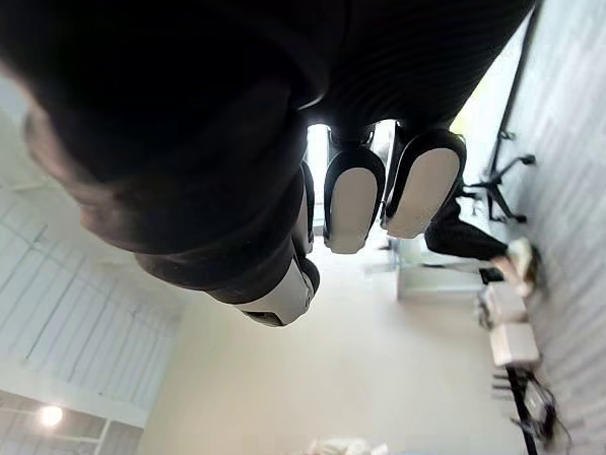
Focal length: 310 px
Camera-to-point (231, 247) range, in mm? Leave out the unit.
Answer: 69
Point (95, 184) is how far from the camera, in mm? Leave out the unit.
Answer: 58
Is point (347, 46) less than 90 mm away from where the picture was taken? (yes/no)
Answer: Yes
I want to know how far point (426, 212) is from the camera. In mm, please. Leave out the unit.
Answer: 102
Distance from point (147, 238) to point (231, 247), in mm? Leave out the unit.
Answer: 18
